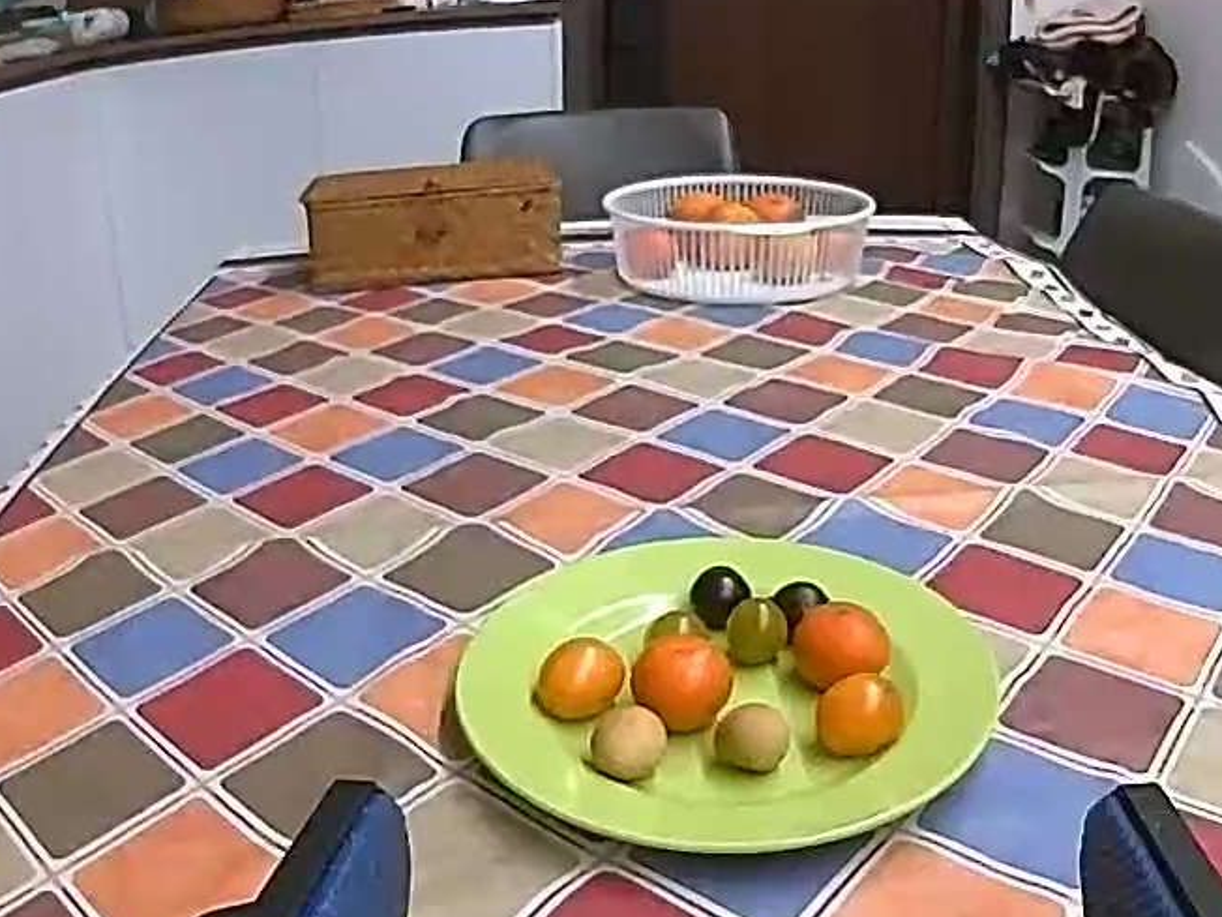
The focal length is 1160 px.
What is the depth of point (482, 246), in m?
1.09
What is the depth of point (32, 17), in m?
1.88
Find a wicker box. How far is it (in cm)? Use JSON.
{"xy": [433, 227], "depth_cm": 107.1}
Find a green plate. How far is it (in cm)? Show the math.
Pixel: (908, 752)
Opposite edges: (447, 695), (999, 695)
Size in the image = 999 - 447 = 552 px
Actual size ≈ 22.2 cm
Depth = focal length × actual size / size in the image = 1160 × 22.2 / 552 = 46.7 cm
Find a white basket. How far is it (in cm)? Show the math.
Pixel: (735, 237)
Opposite edges: (607, 226), (865, 245)
Size in the image = √((865 - 607)² + (245 - 226)²) = 259 px
Actual size ≈ 23.8 cm
Depth = focal length × actual size / size in the image = 1160 × 23.8 / 259 = 106.6 cm
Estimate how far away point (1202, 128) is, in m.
2.10
